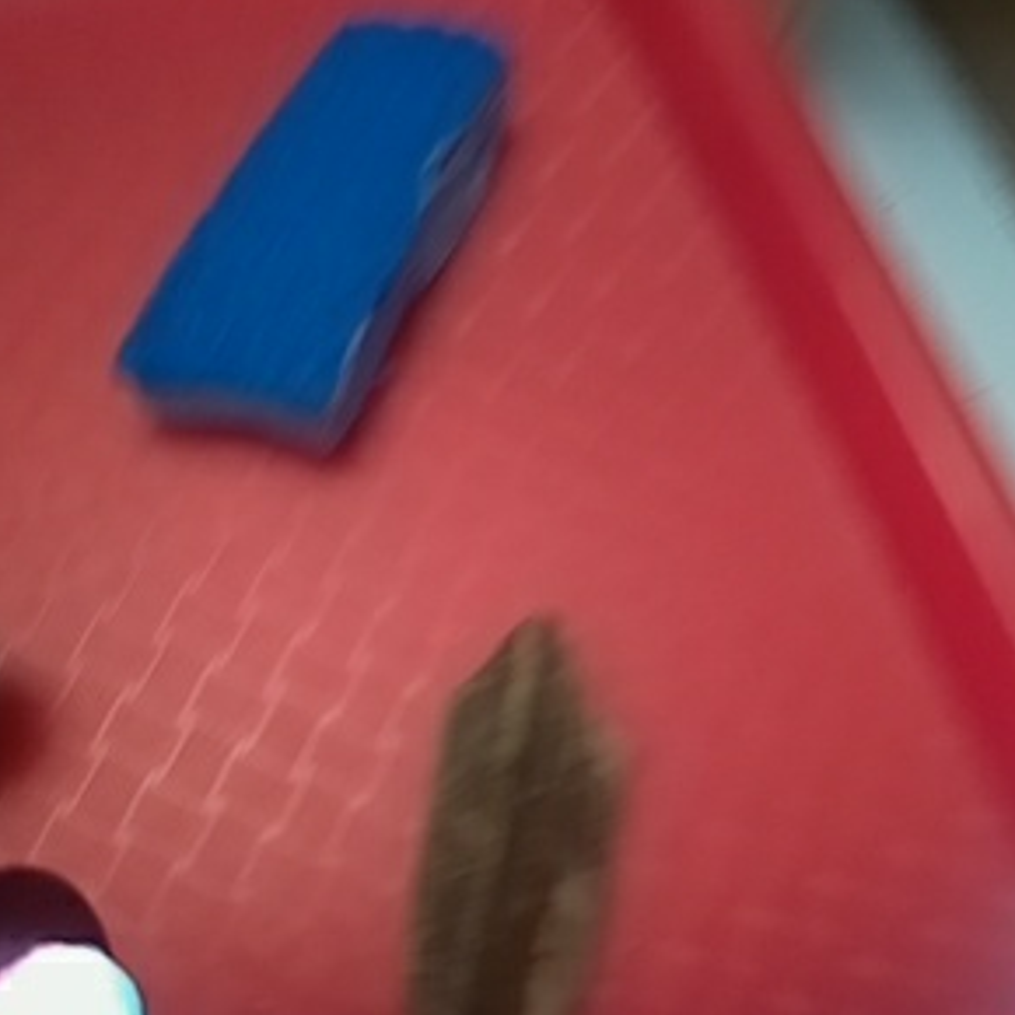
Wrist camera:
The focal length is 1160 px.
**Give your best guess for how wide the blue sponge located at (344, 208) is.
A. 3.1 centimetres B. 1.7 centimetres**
A

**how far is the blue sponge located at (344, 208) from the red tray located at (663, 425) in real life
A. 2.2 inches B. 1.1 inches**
A

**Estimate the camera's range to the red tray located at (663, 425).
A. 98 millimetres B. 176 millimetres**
B

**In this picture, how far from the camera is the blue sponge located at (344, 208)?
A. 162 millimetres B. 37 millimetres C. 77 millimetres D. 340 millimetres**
A

